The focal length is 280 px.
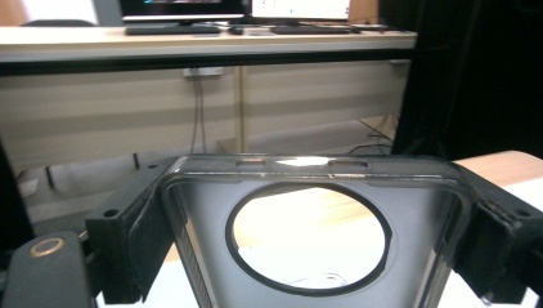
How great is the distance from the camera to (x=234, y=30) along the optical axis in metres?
1.399

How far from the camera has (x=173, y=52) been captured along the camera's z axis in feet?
2.914

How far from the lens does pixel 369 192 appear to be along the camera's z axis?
0.241ft

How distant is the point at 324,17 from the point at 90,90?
132.9 cm

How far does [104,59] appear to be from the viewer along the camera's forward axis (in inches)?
30.96

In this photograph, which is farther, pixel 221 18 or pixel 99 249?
pixel 221 18

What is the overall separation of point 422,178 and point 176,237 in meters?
0.071

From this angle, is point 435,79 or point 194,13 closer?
point 435,79

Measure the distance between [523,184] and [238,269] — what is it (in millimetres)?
522

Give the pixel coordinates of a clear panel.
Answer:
(308, 244)

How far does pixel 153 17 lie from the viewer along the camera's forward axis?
4.591 ft

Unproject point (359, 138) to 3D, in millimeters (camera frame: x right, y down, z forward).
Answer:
(659, -115, 2084)

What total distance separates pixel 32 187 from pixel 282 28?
5.221 ft

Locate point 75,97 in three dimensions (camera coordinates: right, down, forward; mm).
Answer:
(-790, -228, 1115)

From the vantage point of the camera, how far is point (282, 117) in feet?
5.110

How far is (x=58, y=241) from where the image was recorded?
0.203ft

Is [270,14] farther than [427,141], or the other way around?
[270,14]

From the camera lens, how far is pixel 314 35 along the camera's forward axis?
144.7 centimetres
